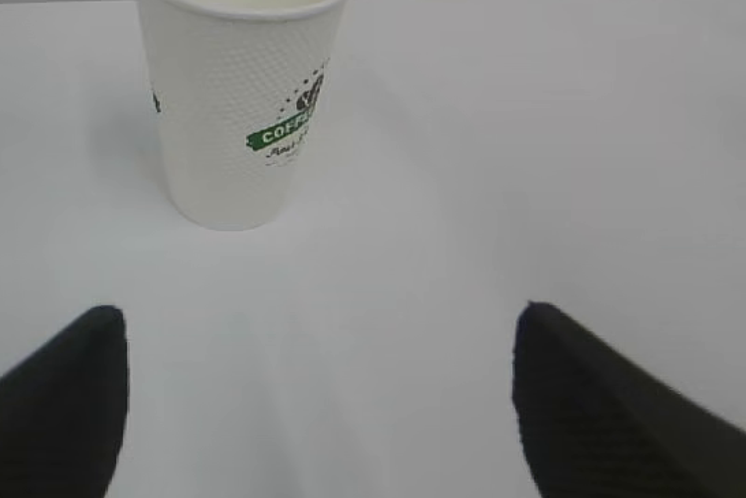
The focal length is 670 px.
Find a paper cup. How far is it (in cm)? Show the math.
Location: (238, 77)
Edge pixels: (150, 83), (331, 52)
Size in the image = √((331 − 150)² + (83 − 52)²) = 184 px
Physical size ≈ 7.1 cm
Distance = focal length × physical size ÷ size in the image = 670 × 7.1 ÷ 184 = 25.9 cm
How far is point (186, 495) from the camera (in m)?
0.215
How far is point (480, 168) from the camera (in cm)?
36.3
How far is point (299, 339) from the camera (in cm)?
26.5
